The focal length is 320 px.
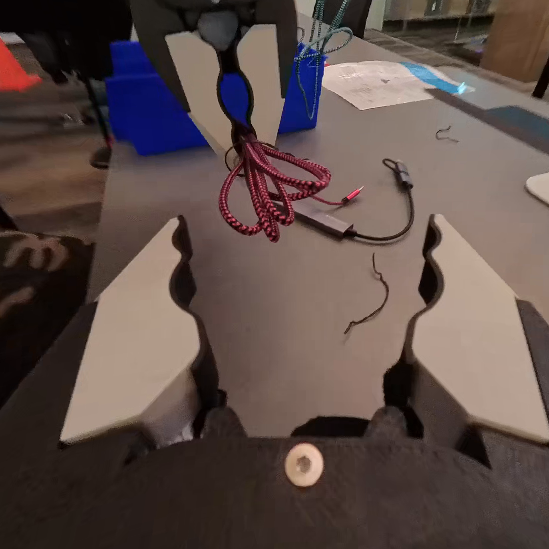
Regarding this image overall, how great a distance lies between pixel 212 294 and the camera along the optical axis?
0.905 ft

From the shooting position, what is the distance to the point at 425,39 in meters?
3.791

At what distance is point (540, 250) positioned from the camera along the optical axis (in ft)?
0.922

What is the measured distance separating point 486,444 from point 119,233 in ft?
1.136

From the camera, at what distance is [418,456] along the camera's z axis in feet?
0.169

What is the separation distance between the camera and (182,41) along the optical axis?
0.575 feet

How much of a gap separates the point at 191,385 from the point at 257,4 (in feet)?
0.663

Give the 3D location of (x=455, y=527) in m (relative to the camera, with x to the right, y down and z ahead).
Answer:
(0.025, 0.034, 0.045)

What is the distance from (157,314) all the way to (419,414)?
0.218 feet

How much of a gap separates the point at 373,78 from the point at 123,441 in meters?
0.784

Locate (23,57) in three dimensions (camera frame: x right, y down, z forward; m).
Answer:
(-2.663, -2.359, 3.538)

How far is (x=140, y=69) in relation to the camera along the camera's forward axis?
0.531 m

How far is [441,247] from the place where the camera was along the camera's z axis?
100 millimetres

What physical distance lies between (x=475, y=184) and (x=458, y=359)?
381 millimetres

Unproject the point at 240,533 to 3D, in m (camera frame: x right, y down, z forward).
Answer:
(-0.004, 0.034, 0.047)

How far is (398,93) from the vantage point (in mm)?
583

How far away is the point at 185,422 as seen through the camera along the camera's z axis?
3.06 inches
